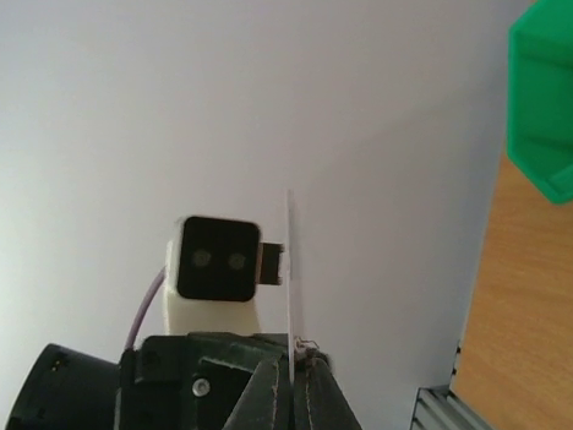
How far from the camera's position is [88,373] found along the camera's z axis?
0.866 feet

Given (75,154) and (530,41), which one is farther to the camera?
(75,154)

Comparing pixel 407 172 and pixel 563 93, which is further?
pixel 407 172

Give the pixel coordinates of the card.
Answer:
(293,266)

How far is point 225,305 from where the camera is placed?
0.24m

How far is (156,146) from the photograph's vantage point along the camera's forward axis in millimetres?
609

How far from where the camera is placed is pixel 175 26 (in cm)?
60.9

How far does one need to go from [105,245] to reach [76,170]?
10.0 cm

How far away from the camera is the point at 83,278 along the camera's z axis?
0.61 meters

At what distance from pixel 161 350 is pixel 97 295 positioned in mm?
447

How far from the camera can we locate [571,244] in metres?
0.45

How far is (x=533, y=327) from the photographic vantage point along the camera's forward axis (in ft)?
1.57

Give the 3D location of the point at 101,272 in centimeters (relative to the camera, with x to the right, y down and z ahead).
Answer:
(-23.5, 7.3, 61.1)

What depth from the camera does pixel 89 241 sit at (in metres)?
0.61

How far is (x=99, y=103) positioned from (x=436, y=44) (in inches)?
17.79

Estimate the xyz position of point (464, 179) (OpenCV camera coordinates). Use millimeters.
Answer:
(250, -50, 673)

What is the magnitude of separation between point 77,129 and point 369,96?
0.38 meters

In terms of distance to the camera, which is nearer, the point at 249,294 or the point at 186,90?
the point at 249,294
